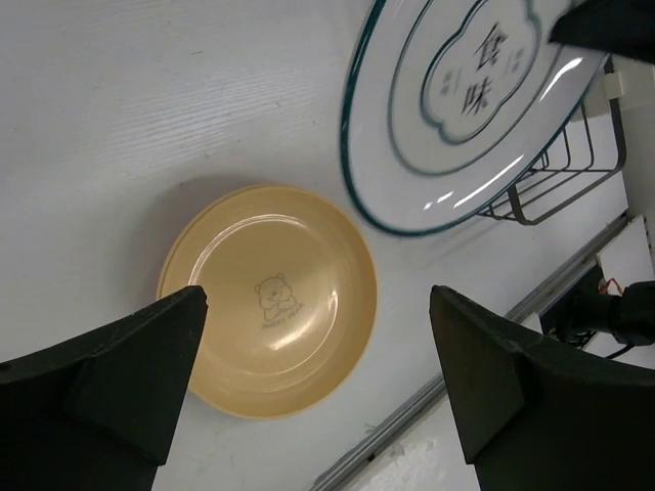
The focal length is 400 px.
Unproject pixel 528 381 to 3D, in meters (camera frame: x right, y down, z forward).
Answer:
(0.038, 0.025, 0.075)

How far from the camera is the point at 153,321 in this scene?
10.7cm

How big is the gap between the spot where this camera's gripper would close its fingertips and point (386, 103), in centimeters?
8.2

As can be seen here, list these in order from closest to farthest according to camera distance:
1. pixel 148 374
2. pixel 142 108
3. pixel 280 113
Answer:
1. pixel 148 374
2. pixel 142 108
3. pixel 280 113

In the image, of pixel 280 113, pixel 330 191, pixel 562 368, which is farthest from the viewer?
pixel 330 191

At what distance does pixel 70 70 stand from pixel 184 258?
16.2cm

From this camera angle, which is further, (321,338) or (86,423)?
(321,338)

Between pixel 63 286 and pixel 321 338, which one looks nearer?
pixel 63 286

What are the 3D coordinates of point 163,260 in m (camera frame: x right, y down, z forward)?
(-0.138, 0.007, 0.330)

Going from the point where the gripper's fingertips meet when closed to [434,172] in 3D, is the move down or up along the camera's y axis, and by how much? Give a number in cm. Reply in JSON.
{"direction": "up", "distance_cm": 5.8}

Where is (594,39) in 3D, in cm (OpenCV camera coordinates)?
(13.7, -11.0, 20.6)

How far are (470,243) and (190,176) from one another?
36.4 cm

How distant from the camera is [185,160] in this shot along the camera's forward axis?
33.8 cm

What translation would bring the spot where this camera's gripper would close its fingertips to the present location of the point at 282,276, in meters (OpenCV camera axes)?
(-0.037, 0.007, 0.217)

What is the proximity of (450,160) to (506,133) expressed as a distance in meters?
0.043

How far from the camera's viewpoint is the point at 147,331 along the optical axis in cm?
10.3

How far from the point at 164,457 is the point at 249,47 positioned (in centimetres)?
35.3

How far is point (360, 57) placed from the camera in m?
0.141

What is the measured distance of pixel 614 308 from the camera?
1.955ft

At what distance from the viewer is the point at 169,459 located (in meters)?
0.336

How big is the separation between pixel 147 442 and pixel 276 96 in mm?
340

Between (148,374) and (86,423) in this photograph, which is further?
(148,374)

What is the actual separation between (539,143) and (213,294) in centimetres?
26.2

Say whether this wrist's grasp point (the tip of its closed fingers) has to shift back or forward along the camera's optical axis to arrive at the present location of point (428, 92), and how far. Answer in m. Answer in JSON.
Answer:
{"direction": "forward", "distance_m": 0.026}

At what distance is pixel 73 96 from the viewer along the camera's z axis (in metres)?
0.294

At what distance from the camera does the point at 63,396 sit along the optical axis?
0.234ft

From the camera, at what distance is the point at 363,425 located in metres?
0.444
